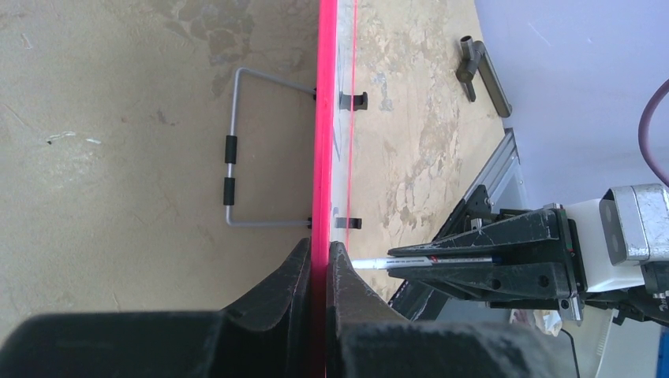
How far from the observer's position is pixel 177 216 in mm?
295

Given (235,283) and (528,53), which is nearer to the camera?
(235,283)

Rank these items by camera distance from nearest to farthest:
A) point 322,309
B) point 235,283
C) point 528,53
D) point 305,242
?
point 322,309 < point 305,242 < point 235,283 < point 528,53

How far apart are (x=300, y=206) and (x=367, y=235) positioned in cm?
12.4

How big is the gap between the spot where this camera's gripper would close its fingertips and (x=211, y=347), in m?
0.115

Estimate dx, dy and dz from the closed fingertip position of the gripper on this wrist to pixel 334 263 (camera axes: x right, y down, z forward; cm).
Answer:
(0.6, -0.1, -3.7)

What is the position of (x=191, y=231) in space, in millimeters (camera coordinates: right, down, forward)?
(-134, 35, 304)

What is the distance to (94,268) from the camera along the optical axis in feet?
0.837

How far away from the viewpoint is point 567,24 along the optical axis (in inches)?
23.88

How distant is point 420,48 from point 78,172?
484mm

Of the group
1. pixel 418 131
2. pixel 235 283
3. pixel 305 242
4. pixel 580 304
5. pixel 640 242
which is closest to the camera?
pixel 305 242

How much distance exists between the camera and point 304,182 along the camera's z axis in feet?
1.277

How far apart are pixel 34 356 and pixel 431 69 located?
602mm

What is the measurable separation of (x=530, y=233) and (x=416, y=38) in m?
0.399

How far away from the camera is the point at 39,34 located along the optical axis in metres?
0.230

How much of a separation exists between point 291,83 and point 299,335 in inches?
12.96

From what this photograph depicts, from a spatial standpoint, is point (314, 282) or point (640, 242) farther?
point (640, 242)

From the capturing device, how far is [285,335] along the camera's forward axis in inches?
2.43

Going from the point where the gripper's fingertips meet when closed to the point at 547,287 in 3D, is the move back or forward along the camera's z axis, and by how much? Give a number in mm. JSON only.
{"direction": "forward", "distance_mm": 70}

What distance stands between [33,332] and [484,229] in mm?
265

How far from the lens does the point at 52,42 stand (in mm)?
235

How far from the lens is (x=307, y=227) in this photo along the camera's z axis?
1.293ft

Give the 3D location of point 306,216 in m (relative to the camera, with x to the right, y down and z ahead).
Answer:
(-0.039, 0.029, 0.392)

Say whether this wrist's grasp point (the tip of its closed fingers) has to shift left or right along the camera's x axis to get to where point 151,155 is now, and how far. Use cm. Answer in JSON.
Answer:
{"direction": "left", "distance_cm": 14.8}

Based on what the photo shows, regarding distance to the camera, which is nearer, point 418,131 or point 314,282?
point 314,282

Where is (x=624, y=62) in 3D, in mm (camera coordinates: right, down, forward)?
(503, -229, 593)

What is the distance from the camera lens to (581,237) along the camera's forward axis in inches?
8.83
